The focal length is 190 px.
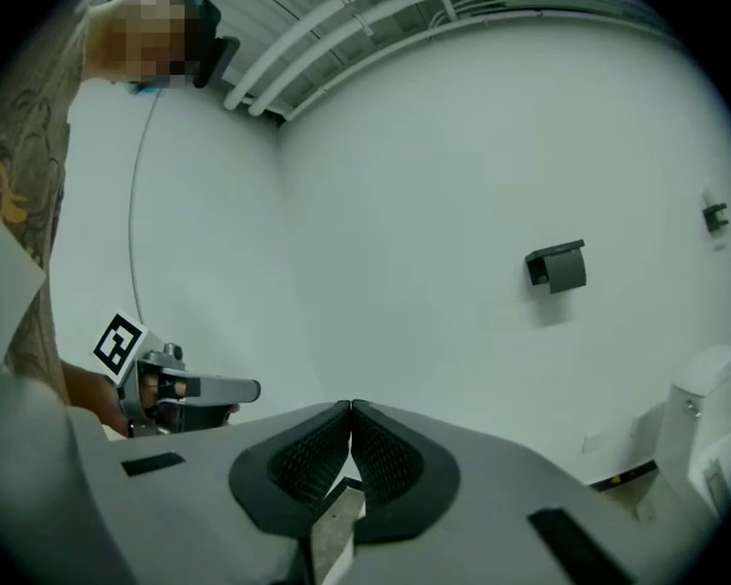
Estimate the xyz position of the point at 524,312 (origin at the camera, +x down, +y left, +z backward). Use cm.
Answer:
(6.0, -54.0, -53.5)

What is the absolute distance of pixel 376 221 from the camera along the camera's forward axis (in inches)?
31.91

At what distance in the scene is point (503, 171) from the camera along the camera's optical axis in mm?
559

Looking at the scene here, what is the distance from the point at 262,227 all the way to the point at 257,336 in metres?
0.60

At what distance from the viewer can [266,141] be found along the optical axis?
111.2cm

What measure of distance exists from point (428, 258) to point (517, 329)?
0.41 metres

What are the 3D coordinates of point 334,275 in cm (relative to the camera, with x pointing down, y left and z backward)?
(-8.7, 15.0, -91.2)

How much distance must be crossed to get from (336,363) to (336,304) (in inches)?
11.75

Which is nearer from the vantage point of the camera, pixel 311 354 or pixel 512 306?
pixel 512 306

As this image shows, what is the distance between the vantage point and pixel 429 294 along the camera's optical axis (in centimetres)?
69.7

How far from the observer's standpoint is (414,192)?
72.6cm

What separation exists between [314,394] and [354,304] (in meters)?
0.56

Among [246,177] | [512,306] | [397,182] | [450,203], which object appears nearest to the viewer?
[512,306]

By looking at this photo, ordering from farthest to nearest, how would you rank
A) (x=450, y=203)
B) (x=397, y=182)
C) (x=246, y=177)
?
1. (x=246, y=177)
2. (x=397, y=182)
3. (x=450, y=203)

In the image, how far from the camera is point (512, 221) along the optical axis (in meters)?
0.56

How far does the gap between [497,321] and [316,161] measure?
1242 millimetres

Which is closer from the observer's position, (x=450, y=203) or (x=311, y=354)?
(x=450, y=203)

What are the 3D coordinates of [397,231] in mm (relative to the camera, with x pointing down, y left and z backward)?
(-254, -133, -763)

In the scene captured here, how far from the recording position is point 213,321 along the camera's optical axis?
626 millimetres

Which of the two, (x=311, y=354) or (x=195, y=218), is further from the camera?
(x=311, y=354)

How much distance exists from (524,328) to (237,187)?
147.6 centimetres

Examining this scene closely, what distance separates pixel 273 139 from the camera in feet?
3.89

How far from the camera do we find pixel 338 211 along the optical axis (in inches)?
35.85
